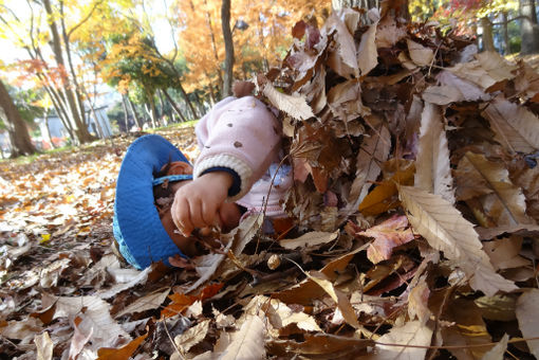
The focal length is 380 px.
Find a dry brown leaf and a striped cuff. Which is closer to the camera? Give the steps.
Dry brown leaf: at (452, 238), depth ≈ 38.1 cm
Striped cuff: at (228, 164), depth ≈ 61.8 cm
Comparison: 38.1 < 61.8
Closer to the camera: dry brown leaf
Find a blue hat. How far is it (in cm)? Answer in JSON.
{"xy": [141, 202], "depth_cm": 69.4}
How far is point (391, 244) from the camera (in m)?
0.44
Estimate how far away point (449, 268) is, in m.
0.40
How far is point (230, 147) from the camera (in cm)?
63.7
